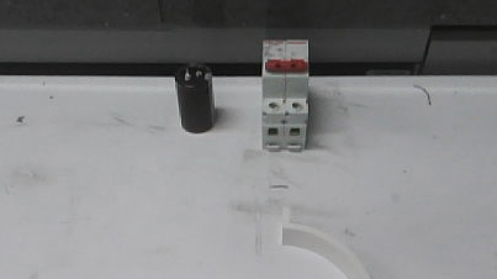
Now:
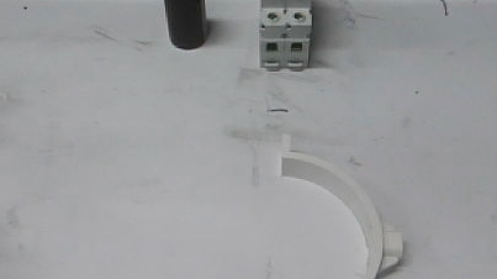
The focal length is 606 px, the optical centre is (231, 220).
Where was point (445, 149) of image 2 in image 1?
[432, 222]
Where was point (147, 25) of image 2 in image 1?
[160, 112]
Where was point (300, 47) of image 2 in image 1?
[298, 132]
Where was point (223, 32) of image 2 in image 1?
[229, 119]
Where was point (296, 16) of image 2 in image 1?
[294, 105]
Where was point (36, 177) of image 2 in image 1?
[57, 245]
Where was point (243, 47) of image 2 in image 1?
[247, 131]
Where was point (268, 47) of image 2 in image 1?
[269, 131]
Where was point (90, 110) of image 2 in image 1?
[108, 186]
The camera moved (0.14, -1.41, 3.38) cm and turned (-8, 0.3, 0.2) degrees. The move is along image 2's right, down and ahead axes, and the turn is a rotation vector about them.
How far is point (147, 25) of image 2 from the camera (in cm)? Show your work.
In image 1: (160, 112)
Lens distortion: small
Without the rotation = (160, 112) rotated by (8, -0.3, -0.2) degrees = (154, 22)
Shift in x = 154 - 147 = 7 px, too small to triangulate
Depth by eye ~ 48.2 cm
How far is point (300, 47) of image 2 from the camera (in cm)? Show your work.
In image 1: (298, 132)
Lens distortion: small
Without the rotation = (298, 132) rotated by (8, -0.3, -0.2) degrees = (296, 43)
Shift in x = 296 - 300 = -4 px, too small to triangulate
Depth by eye ~ 43.1 cm
